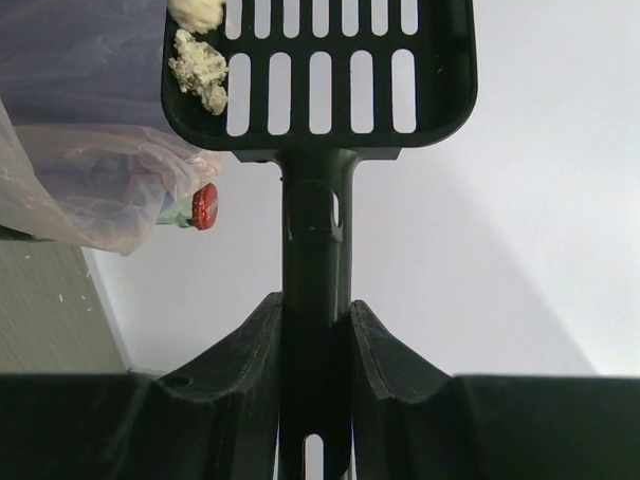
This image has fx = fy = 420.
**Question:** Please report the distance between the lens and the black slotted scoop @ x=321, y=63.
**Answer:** About 14.2 cm

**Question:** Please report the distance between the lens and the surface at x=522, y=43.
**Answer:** About 41.3 cm

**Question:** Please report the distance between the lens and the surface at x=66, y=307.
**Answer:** About 55.1 cm

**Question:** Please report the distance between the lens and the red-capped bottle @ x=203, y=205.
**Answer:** About 22.8 cm

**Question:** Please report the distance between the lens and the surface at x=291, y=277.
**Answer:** About 12.3 cm

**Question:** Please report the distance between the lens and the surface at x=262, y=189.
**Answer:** About 53.6 cm

